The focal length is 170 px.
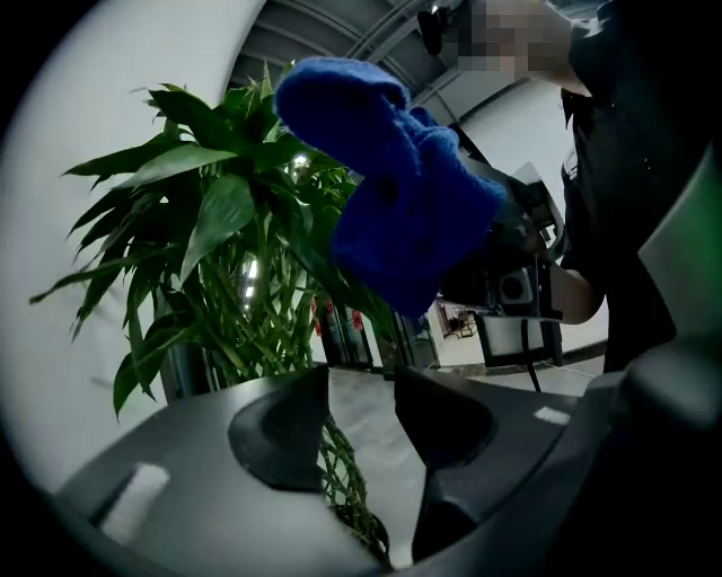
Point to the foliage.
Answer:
(225, 249)

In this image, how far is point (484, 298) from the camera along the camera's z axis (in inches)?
5.50

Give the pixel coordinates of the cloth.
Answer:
(396, 202)

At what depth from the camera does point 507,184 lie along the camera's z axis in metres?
0.098
